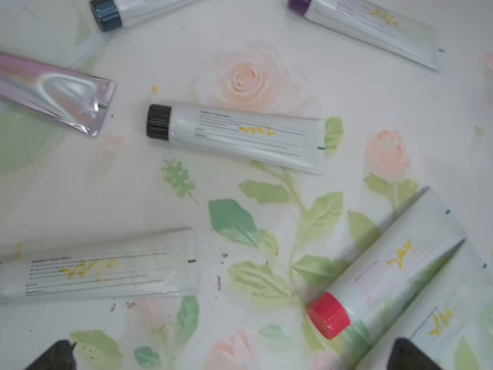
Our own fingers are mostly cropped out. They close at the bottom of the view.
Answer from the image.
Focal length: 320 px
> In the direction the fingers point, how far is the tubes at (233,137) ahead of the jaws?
20.1 centimetres
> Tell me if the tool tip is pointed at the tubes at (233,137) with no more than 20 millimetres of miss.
yes
